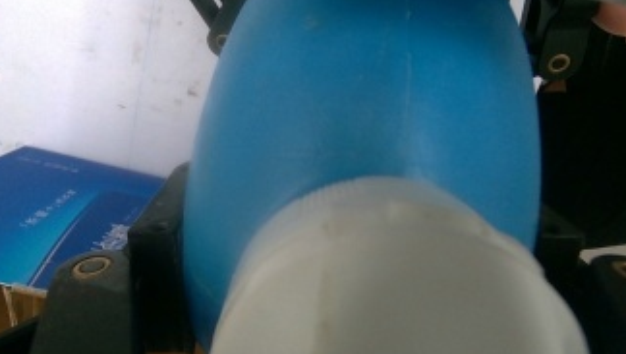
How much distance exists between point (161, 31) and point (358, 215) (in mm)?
294

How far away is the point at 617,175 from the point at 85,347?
0.485 metres

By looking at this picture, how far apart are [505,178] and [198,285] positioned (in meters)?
0.065

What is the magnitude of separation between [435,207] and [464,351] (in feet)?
0.066

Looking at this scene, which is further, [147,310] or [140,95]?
[140,95]

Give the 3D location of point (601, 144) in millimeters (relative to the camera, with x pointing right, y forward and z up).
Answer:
(291, 435, 34)

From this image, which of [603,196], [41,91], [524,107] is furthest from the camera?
[603,196]

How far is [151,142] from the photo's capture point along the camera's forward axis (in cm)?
33.6

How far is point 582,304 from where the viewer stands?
0.282 ft

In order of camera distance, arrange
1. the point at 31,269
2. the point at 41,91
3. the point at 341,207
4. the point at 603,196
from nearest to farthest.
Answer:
1. the point at 341,207
2. the point at 31,269
3. the point at 41,91
4. the point at 603,196

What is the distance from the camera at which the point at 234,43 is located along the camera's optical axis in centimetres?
8.9

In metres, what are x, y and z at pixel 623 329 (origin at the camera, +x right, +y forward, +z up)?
(0.050, 0.072, -0.025)

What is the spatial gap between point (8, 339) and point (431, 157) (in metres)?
0.083

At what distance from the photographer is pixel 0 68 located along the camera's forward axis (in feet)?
1.018

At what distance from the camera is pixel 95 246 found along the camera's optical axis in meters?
0.237

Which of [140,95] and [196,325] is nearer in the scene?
[196,325]

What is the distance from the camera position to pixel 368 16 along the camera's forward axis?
7.8 centimetres

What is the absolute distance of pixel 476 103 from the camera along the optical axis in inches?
3.13

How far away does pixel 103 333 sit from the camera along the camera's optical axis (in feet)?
0.214

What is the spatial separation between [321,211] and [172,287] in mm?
45

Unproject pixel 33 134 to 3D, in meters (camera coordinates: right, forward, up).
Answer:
(-0.231, 0.330, 0.035)

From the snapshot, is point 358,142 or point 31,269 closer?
point 358,142

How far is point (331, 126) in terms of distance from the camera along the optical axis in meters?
0.075
